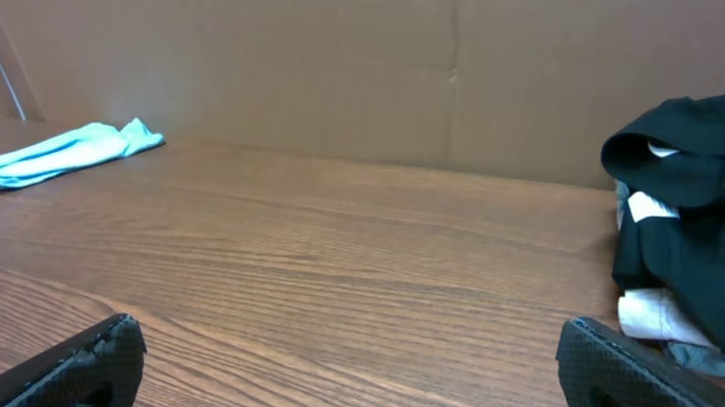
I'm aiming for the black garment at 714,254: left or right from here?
Right
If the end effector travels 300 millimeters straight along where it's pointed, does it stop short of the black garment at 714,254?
No
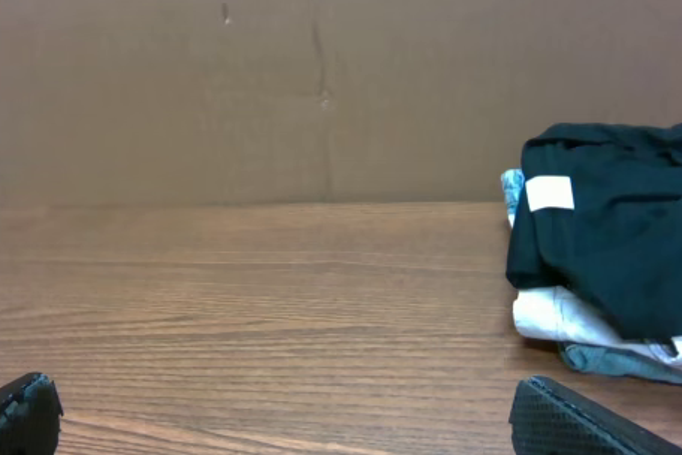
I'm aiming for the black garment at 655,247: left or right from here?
Right
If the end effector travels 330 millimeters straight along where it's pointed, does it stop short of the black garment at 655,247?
No
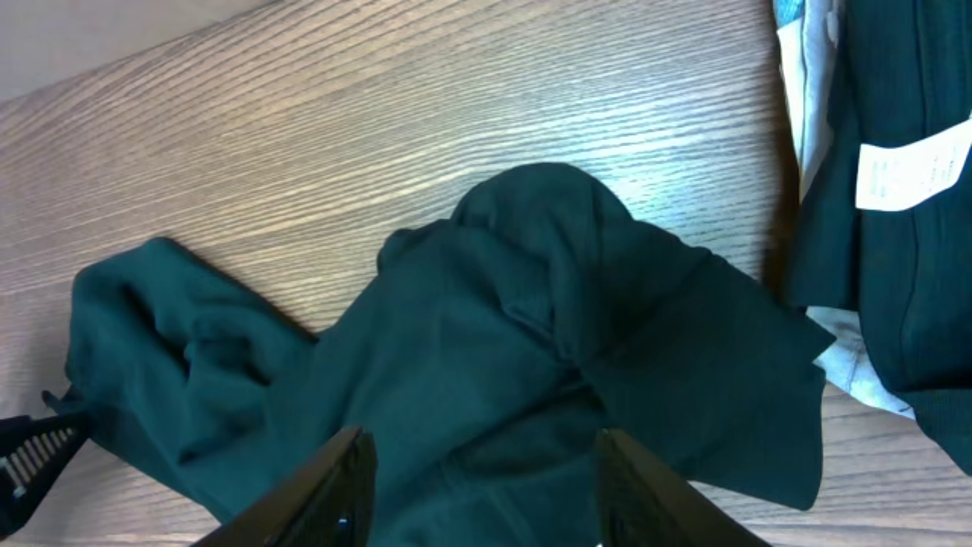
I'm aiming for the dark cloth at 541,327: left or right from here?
Right
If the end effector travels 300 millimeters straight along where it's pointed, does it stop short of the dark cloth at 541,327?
No
